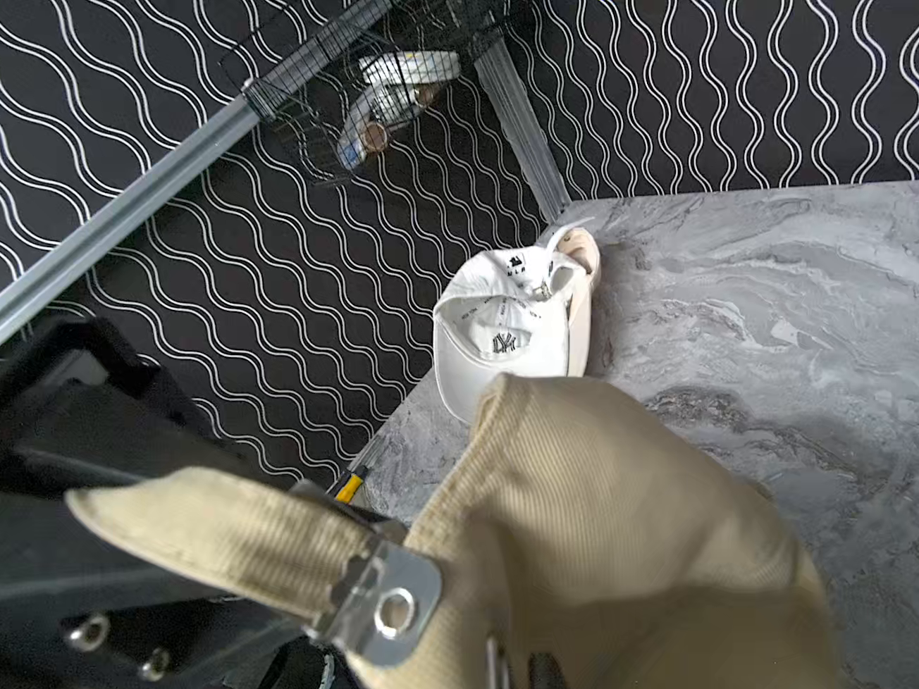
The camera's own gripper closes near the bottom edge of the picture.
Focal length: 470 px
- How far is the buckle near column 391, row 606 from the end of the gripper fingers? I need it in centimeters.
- Close to 3.1 centimeters.
